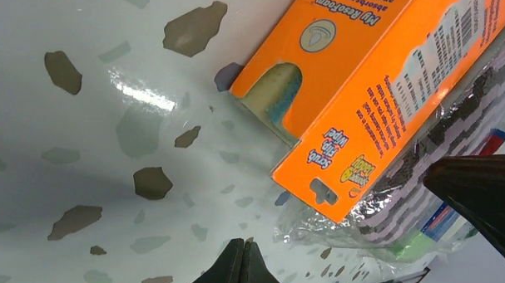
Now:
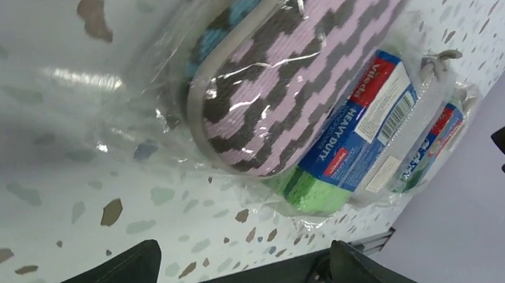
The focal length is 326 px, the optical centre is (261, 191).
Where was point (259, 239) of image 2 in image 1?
[330, 274]
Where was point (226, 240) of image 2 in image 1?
[308, 274]
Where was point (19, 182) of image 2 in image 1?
[200, 222]
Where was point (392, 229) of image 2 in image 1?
[427, 269]
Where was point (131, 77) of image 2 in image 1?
hidden
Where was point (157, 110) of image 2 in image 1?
hidden
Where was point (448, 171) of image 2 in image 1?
hidden
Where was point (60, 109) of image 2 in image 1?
[246, 166]
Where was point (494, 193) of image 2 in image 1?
out of view
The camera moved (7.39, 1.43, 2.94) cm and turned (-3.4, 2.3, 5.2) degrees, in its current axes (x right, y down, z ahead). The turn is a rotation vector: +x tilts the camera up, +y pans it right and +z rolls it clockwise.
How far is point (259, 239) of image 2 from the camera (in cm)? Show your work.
Match in image 1: (330, 274)
Lens distortion: small
Without the rotation = (330, 274) rotated by (3.4, -2.3, -5.2) degrees = (322, 247)
Parallax in x = 322 - 259 = 63 px
Pixels from centre = 322 - 261 = 61 px
Depth = (focal length * move right - pixels from centre * move ahead) / parallax = (326 * 7.39 - 61 * 2.94) / 63 = (2409.14 - 179.34) / 63 = 2229.8 / 63 = 35.4 cm
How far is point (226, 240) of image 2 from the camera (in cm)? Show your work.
Match in image 1: (308, 274)
Lens distortion: small
Without the rotation = (308, 274) rotated by (3.4, -2.3, -5.2) degrees = (301, 249)
Parallax in x = 301 - 226 = 75 px
Pixels from centre = 301 - 261 = 40 px
Depth = (focal length * move right - pixels from centre * move ahead) / parallax = (326 * 7.39 - 40 * 2.94) / 75 = (2409.14 - 117.6) / 75 = 2291.54 / 75 = 30.6 cm
